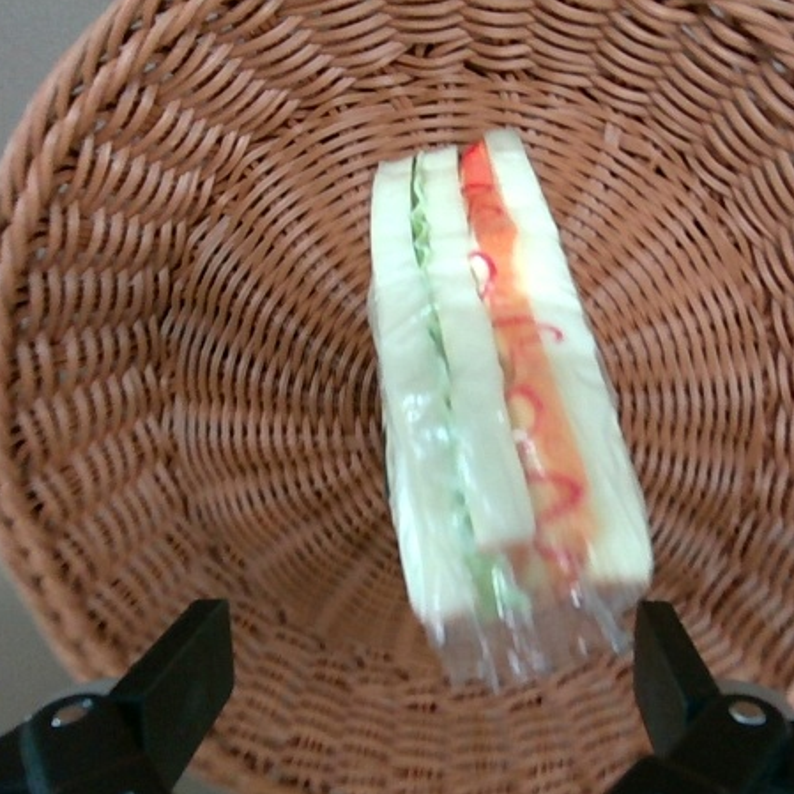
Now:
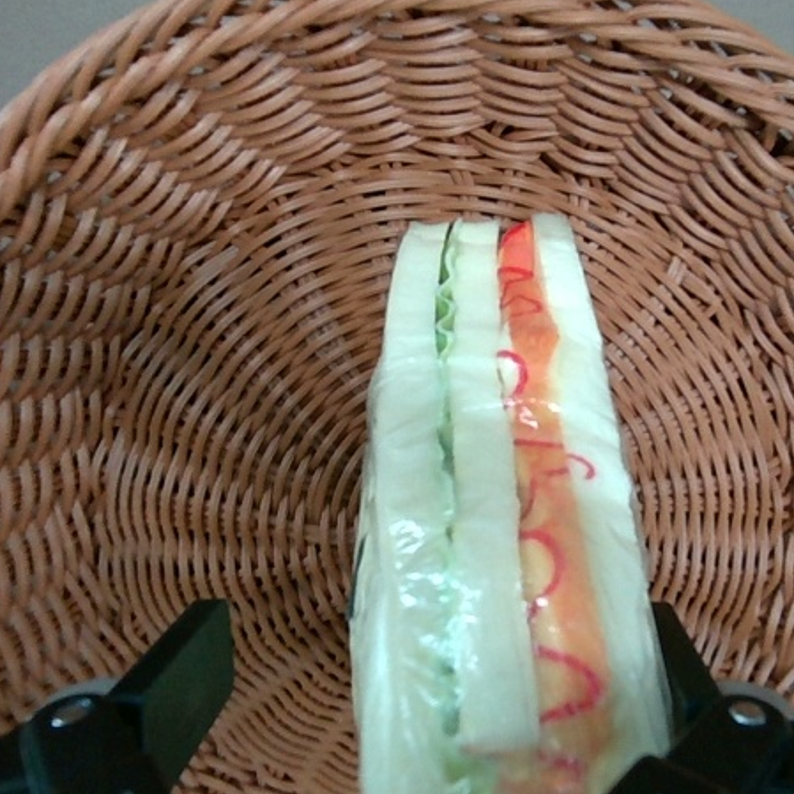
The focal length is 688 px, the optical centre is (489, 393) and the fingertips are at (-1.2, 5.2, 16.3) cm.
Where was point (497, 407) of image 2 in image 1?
[473, 296]
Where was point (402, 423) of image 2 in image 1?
[396, 324]
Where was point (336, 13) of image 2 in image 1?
out of view
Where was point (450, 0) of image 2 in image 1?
out of view
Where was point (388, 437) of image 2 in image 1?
[387, 338]
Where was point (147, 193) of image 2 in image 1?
[141, 185]
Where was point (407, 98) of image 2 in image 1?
[332, 43]
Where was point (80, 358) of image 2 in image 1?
[127, 340]
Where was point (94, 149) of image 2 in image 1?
[87, 156]
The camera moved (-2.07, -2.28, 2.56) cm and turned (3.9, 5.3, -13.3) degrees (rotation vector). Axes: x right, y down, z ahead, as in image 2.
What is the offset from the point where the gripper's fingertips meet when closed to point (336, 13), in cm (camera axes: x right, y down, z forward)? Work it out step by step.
Same point in image 1: out of view, so can't triangulate
Estimated depth ≈ 15.4 cm
Right of the camera = (x − centre x) × depth ÷ focal length = (336 − 489) × 15.4 ÷ 688 = -3.4 cm
Down from the camera = (y − centre y) × depth ÷ focal length = (13 − 393) × 15.4 ÷ 688 = -8.5 cm
From the fingertips = (right, down, depth) − fingertips = (-3.4, -8.5, 15.4) − (-1.2, 5.2, 16.3) = (-2.2, -13.7, -0.9) cm
Is that point where the fingertips would close? no
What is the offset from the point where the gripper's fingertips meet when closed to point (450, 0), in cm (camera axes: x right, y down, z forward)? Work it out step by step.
Same point in image 1: out of view, so can't triangulate
Estimated depth ≈ 15.5 cm
Right of the camera = (x − centre x) × depth ÷ focal length = (450 − 489) × 15.5 ÷ 688 = -0.9 cm
Down from the camera = (y − centre y) × depth ÷ focal length = (0 − 393) × 15.5 ÷ 688 = -8.9 cm
From the fingertips = (right, down, depth) − fingertips = (-0.9, -8.9, 15.5) − (-1.2, 5.2, 16.3) = (0.3, -14.1, -0.8) cm
Is that point where the fingertips would close? no
